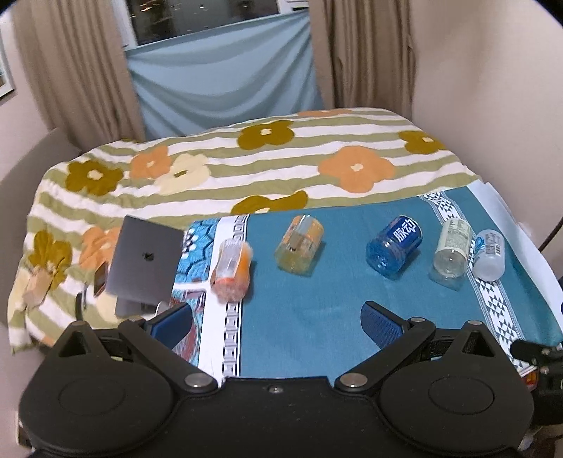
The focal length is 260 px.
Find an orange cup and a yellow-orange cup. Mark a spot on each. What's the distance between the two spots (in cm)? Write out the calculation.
Orange cup: at (230, 270), depth ≈ 37.8 cm
Yellow-orange cup: at (298, 244), depth ≈ 39.3 cm
Difference across the image ≈ 10.7 cm
Depth difference = 39.3 - 37.8 = 1.5 cm
Total distance = √(difference across the image² + depth difference²) = √(10.7² + 1.5²) = 10.8 cm
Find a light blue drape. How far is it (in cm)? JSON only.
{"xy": [226, 74], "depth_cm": 129.0}
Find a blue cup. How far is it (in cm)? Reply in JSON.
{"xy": [393, 247], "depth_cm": 35.6}
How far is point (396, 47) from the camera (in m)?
1.041
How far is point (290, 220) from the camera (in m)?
0.514
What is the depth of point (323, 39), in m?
1.083
